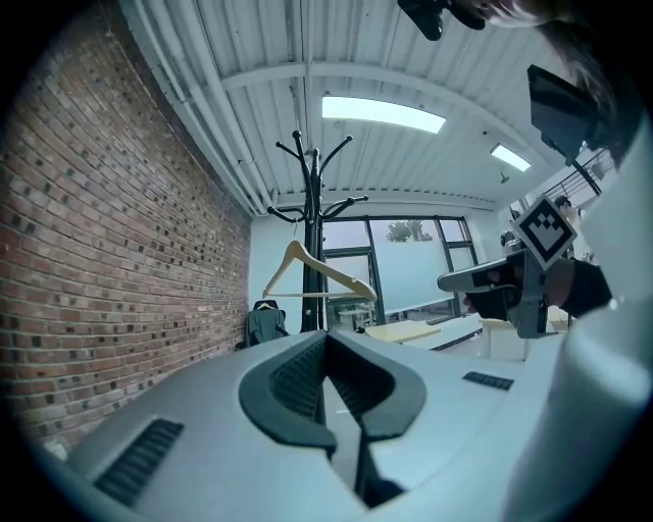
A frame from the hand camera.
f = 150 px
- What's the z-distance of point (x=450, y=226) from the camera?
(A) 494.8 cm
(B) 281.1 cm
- (B) 281.1 cm
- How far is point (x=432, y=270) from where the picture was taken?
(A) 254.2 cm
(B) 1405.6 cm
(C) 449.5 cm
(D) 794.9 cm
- (A) 254.2 cm
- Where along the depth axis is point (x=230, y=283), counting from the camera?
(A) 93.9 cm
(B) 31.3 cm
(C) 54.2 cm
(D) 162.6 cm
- (D) 162.6 cm
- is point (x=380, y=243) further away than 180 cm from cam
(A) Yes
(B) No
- (A) Yes
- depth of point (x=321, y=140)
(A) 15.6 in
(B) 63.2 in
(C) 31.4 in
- (B) 63.2 in
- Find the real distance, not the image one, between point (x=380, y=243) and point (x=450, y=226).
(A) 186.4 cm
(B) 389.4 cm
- (A) 186.4 cm
